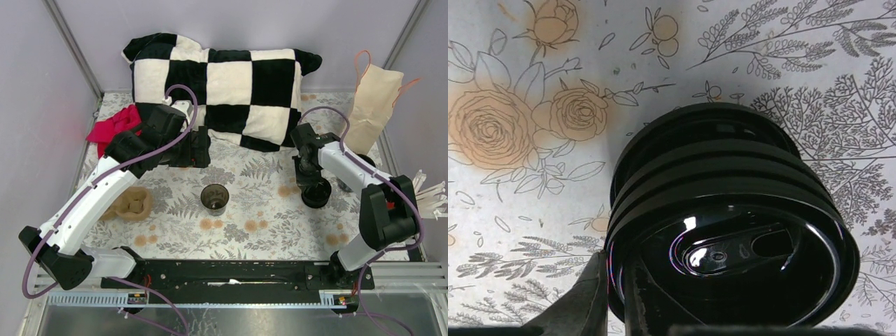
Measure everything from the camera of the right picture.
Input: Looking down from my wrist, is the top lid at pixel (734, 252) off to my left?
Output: no
